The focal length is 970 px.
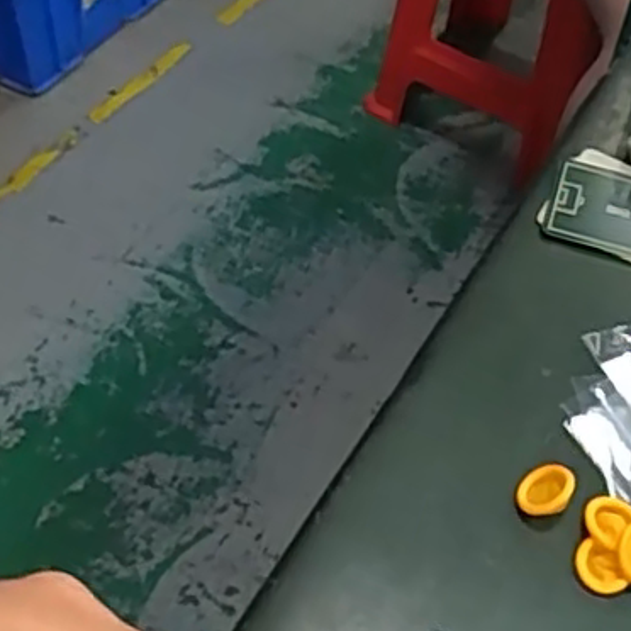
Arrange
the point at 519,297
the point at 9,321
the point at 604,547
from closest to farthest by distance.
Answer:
1. the point at 604,547
2. the point at 519,297
3. the point at 9,321

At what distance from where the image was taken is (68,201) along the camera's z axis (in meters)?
1.52

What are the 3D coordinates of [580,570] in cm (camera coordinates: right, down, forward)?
(8.8, 8.4, 31.3)

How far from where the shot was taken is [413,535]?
329 mm

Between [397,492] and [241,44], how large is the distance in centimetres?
164.6

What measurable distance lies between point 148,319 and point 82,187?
0.29 metres

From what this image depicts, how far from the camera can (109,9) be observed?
1770 mm

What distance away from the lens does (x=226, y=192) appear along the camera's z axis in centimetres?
154.9

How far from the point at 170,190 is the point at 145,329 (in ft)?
0.94

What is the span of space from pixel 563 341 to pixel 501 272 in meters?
0.04

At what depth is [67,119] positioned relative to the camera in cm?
165.8

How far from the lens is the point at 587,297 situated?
39.6cm

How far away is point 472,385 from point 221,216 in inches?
45.68

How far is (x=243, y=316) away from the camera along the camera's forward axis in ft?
4.50

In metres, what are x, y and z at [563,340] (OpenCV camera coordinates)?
(0.100, 0.010, 0.381)

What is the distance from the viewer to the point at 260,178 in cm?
157.2

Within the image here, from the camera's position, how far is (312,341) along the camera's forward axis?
133.8 centimetres

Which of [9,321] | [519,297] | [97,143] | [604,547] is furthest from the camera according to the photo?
[97,143]

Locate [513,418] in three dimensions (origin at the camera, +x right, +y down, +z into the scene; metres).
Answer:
(0.075, 0.039, 0.360)

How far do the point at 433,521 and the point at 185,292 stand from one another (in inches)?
43.09

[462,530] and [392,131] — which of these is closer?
[462,530]

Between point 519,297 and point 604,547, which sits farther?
point 519,297
